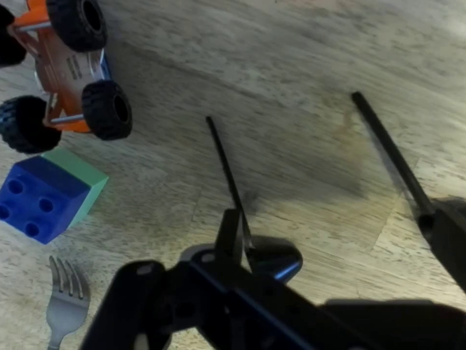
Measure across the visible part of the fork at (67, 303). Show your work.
Actual size ≈ 2.6 cm
Edge pixels: (49, 303), (89, 305)
Size in pixels = √((89 - 49)² + (305 - 303)²) = 40 px
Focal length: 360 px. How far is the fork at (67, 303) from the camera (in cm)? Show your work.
Depth = focal length × actual size / size in pixels = 360 × 2.6 / 40 = 23.4 cm
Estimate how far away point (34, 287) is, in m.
0.232
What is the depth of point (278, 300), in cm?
8.8
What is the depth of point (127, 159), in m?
0.203
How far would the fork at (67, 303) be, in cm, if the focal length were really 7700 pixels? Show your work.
Depth = focal length × actual size / size in pixels = 7700 × 2.6 / 40 = 500.5 cm
